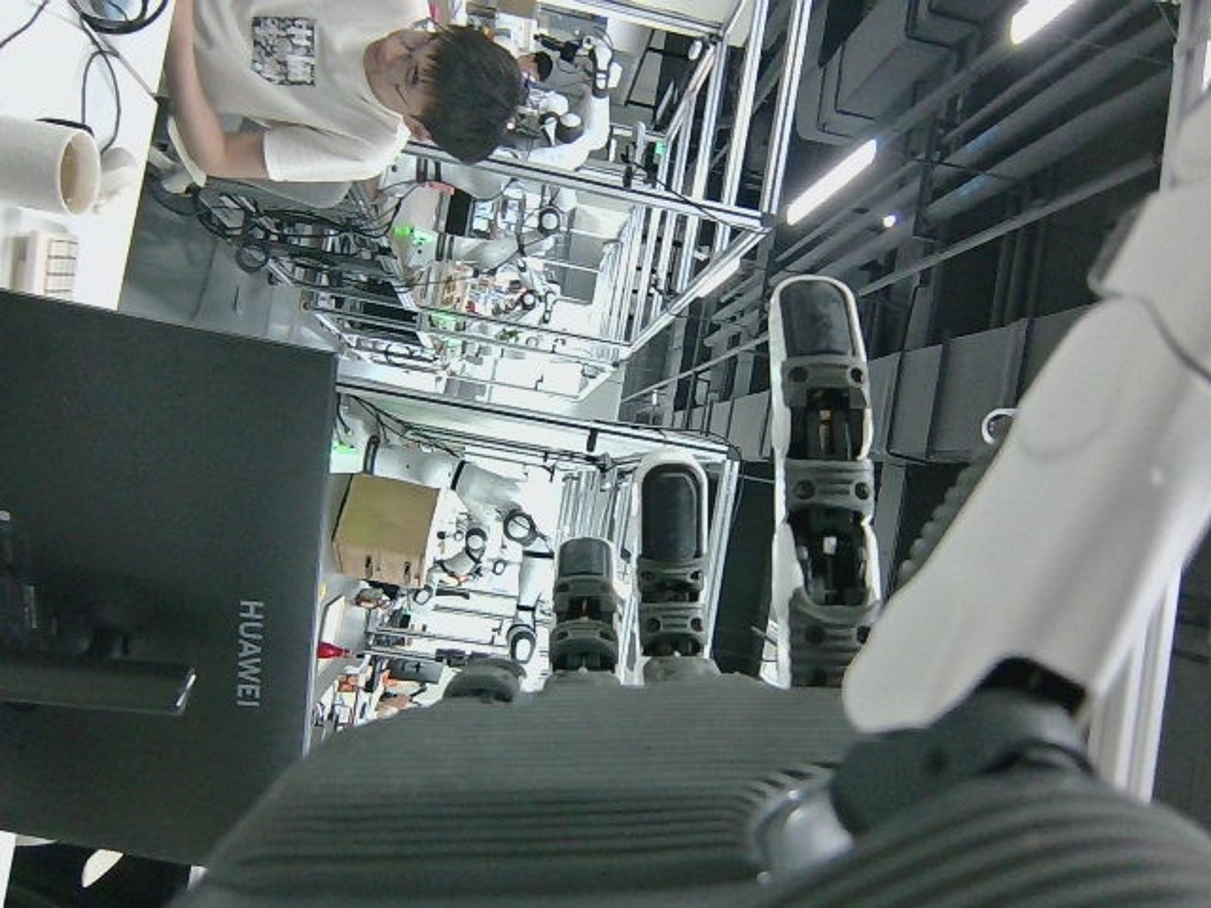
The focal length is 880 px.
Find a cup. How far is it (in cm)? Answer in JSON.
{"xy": [48, 159], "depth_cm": 83.0}
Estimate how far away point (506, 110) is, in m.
1.502
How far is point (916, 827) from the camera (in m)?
0.065
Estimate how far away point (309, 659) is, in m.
0.733
